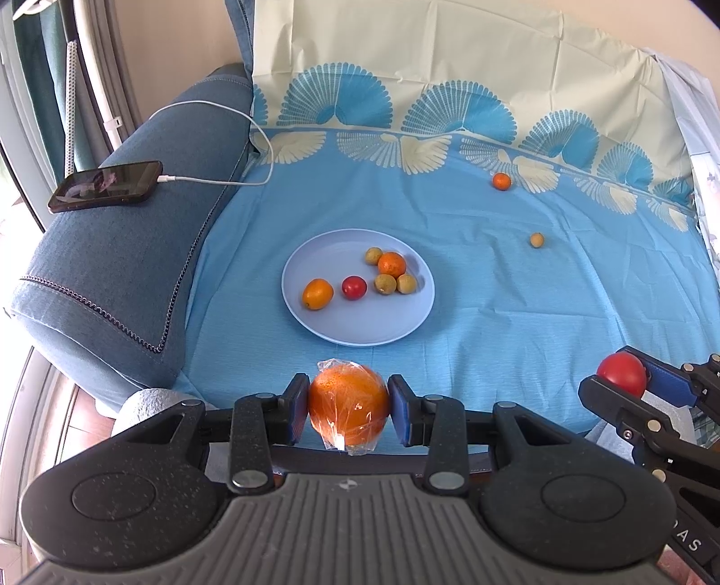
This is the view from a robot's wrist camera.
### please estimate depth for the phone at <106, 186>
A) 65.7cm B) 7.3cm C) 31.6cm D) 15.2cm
C) 31.6cm

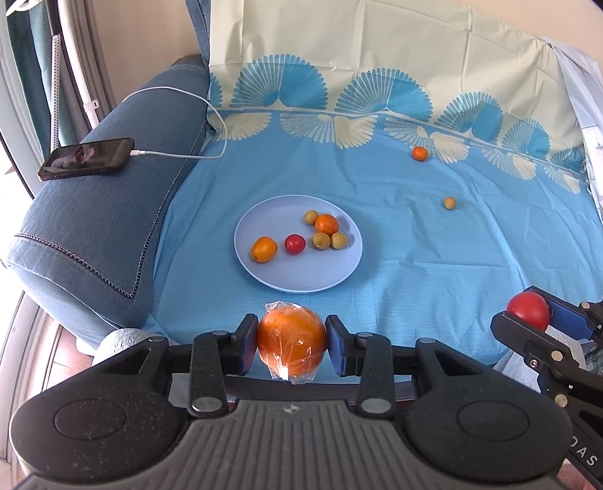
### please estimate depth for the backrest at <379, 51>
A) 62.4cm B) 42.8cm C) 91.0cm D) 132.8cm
A) 62.4cm

